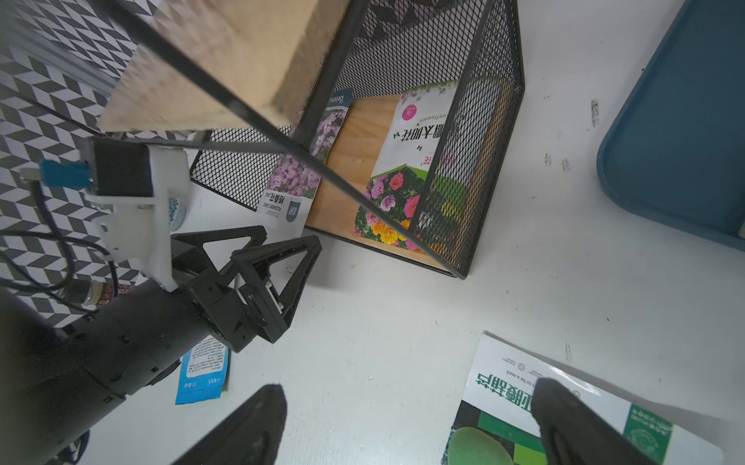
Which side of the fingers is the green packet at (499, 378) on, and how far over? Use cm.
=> 7.7 cm to the right.
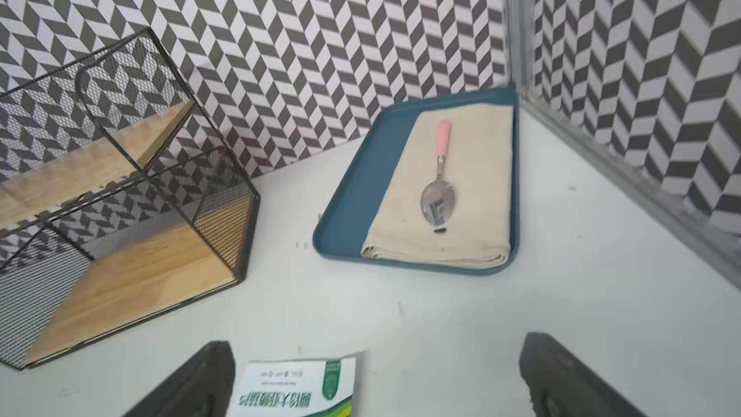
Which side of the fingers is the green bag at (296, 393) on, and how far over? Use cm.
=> 4.2 cm to the left.
